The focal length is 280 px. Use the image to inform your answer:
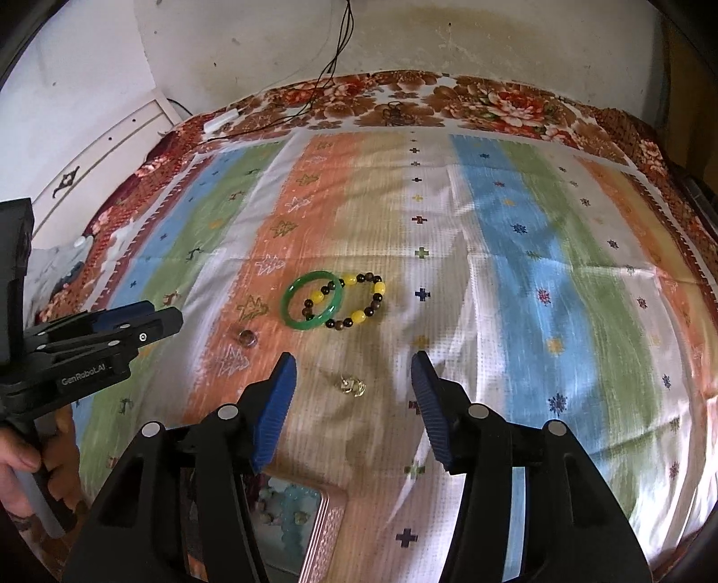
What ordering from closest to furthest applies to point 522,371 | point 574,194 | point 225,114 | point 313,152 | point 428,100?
point 522,371
point 574,194
point 313,152
point 428,100
point 225,114

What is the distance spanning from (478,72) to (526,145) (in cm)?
40.4

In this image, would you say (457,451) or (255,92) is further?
(255,92)

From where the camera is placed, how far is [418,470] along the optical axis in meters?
0.176

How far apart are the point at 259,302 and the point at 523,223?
36.1cm

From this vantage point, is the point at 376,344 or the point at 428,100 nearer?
the point at 376,344

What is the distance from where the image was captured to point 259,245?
0.365 m

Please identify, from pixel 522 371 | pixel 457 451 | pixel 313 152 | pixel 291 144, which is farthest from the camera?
pixel 291 144

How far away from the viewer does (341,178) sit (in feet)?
1.441

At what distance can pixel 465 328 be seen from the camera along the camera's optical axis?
247 mm

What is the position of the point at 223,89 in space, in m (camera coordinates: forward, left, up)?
(0.783, 0.543, 0.827)

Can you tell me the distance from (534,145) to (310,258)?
1.928 feet

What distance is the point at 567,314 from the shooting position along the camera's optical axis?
0.236 metres

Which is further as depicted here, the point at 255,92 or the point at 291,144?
the point at 255,92

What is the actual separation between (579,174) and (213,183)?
0.806m

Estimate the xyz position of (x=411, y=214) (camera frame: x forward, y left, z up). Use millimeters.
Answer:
(356, -72, 107)

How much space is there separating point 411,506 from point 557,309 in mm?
241

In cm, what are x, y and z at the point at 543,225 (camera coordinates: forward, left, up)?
(32.0, -26.4, 9.8)

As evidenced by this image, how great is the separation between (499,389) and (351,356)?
140 millimetres

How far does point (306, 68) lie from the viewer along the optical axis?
716 mm

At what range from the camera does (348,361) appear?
24.9 centimetres

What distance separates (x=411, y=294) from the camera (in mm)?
281

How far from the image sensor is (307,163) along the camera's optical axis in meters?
0.489
